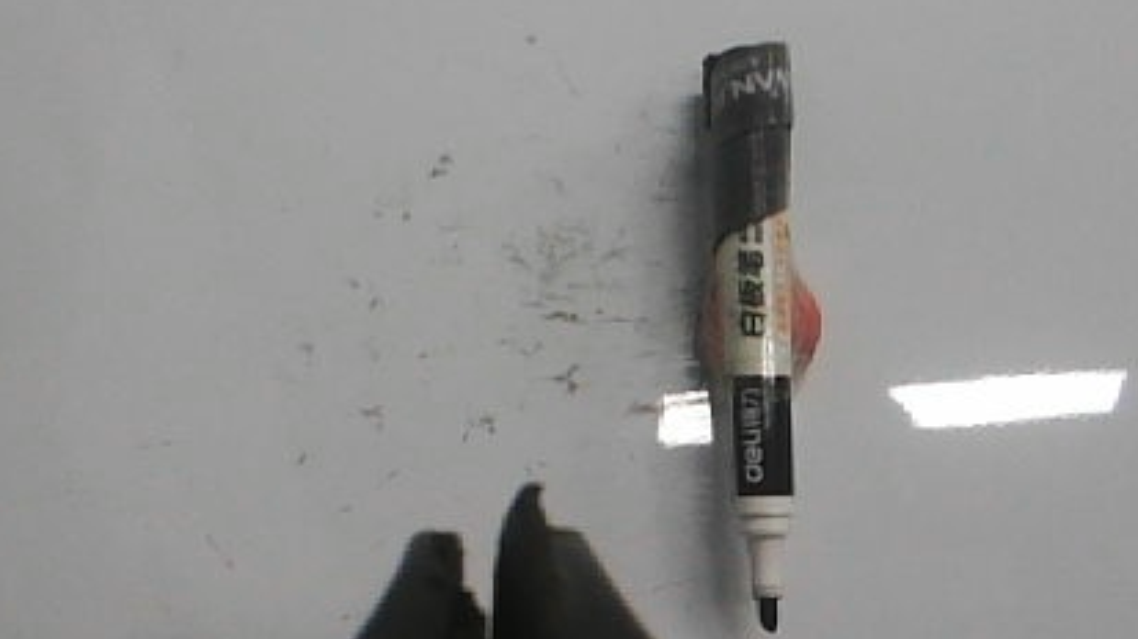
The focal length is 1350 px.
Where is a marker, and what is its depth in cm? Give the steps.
Location: (750, 111)
Opposite edges: (748, 49), (768, 629)
Apparent size = sqrt((768 - 748)^2 + (629 - 49)^2) = 580 px
Actual size: about 13.7 cm
Distance from the camera = focal length * actual size / apparent size = 1350 * 13.7 / 580 = 31.9 cm
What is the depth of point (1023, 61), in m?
0.351
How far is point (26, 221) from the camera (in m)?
0.356
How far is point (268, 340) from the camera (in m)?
0.348
